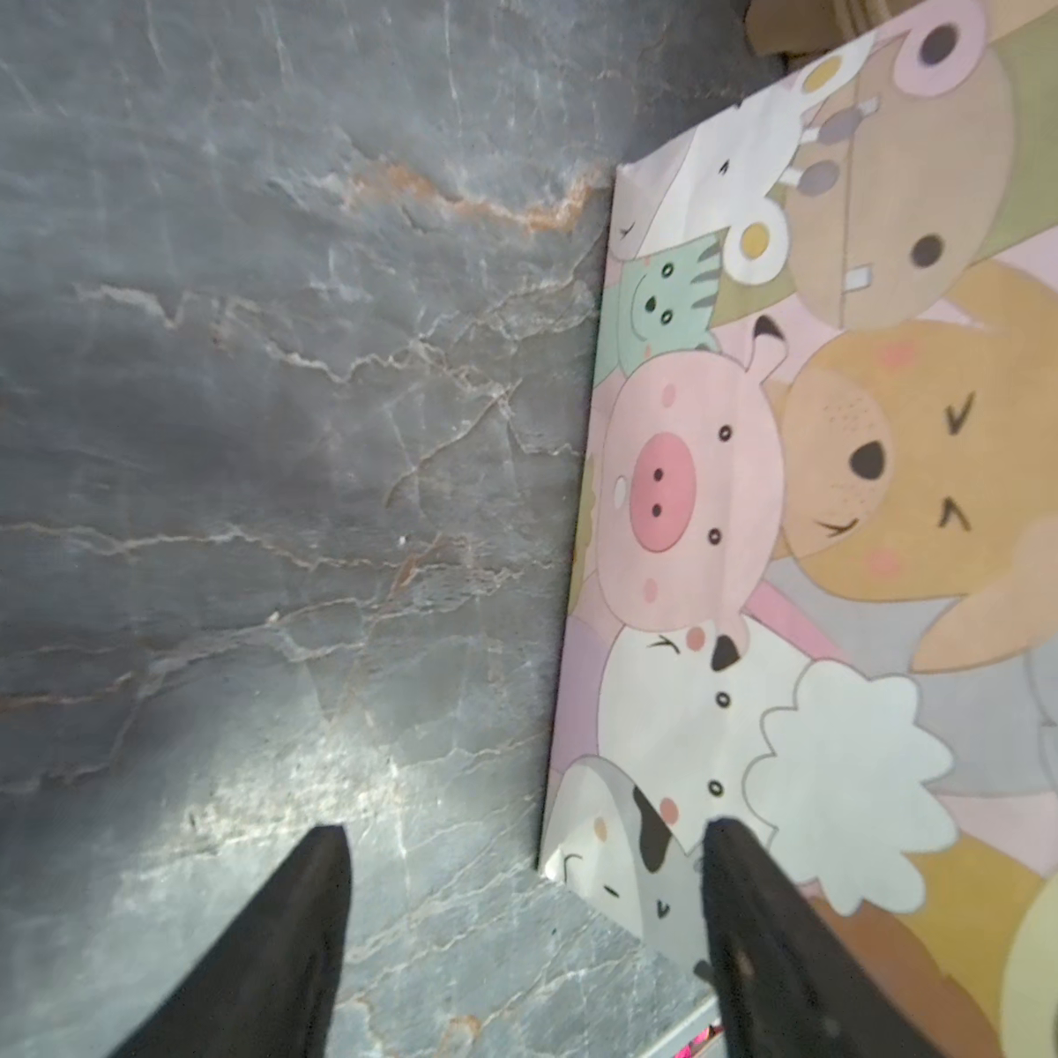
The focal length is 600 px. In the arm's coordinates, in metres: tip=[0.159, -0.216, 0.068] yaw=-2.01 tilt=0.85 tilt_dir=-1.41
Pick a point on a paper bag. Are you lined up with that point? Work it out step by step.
Paper bag: pixel (942, 512)
Spot straight below the gripper: (334, 754)
Offset right in the image ≈ 0.071 m
Offset up in the image ≈ 0.052 m
Image right, in the arm's axes = (cos(yaw), sin(yaw)) = (cos(-2.01), sin(-2.01)) = (-0.425, -0.905)
Image up, in the arm's axes = (-sin(yaw), cos(yaw)) = (0.905, -0.425)
Move = offset right × image right + offset up × image up = 0.071 × (-0.425, -0.905) + 0.052 × (0.905, -0.425) = (0.017, -0.086) m
New position = tip + move = (0.159, -0.216) + (0.017, -0.086) = (0.176, -0.302) m
Length of the move = √(0.017² + (-0.086)²) = 0.088 m
Lined up (within 0.02 m)? 0.088 ≥ 0.02, so no
